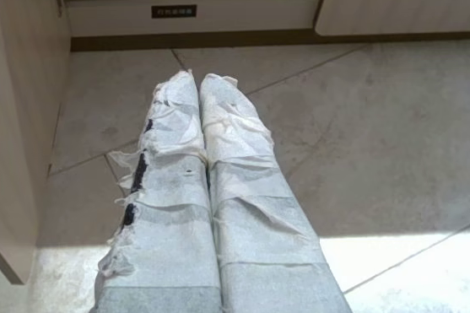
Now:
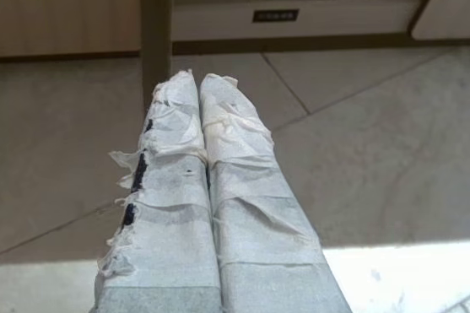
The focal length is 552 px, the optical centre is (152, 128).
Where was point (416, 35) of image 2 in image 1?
[319, 31]
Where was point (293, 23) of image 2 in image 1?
[193, 18]
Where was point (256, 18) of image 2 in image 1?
[154, 13]
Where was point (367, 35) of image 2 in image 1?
[276, 32]
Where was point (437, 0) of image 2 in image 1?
out of view
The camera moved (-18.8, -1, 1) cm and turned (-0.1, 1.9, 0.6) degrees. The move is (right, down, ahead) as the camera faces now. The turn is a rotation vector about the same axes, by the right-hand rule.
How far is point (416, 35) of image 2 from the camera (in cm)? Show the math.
Match in image 1: (319, 31)
Lens distortion: small
Corrected for the turn = (319, 31) rotated by (0.1, -1.9, -0.6) degrees = (298, 29)
Parallax in x = 298 - 416 = -118 px
Pixels from centre = 298 - 152 = 146 px
Depth = (focal length * move right - pixels from centre * move ahead) / parallax = (552 * (-18.8) - 146 * 1) / (-118) = (-10377.6 - 146) / (-118) = -10523.6 / (-118) = 89.2 cm
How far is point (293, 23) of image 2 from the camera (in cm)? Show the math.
Match in image 1: (193, 18)
Lens distortion: small
Corrected for the turn = (193, 18) rotated by (0.1, -1.9, -0.6) degrees = (173, 17)
Parallax in x = 173 - 293 = -120 px
Pixels from centre = 173 - 152 = 21 px
Depth = (focal length * move right - pixels from centre * move ahead) / parallax = (552 * (-18.8) - 21 * 1) / (-120) = (-10377.6 - 21) / (-120) = -10398.6 / (-120) = 86.7 cm
